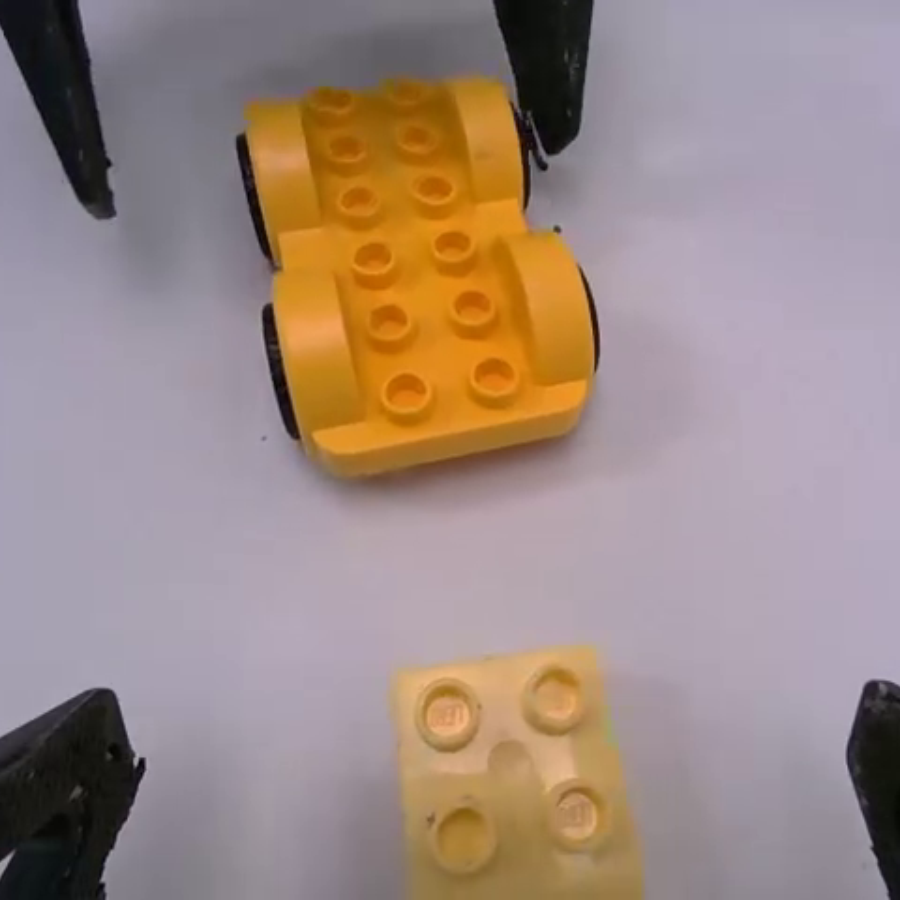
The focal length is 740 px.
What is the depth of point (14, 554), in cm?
13.6
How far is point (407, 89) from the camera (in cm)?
16.2
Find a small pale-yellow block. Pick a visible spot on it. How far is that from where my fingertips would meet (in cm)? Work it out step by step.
Where the fingertips would meet: at (491, 728), depth ≈ 9.5 cm
Small pale-yellow block: at (518, 784), depth ≈ 10.3 cm
Forward = object depth − fingertip depth = 10.3 − 9.5 = 0.8 cm
Right of the fingertips ≈ 0.4 cm
Down from the fingertips ≈ 1.1 cm
Distance = √(forward² + right² + down²) = √(0.8² + 0.4² + 1.1²) = 1.4 cm
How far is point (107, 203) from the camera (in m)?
0.140
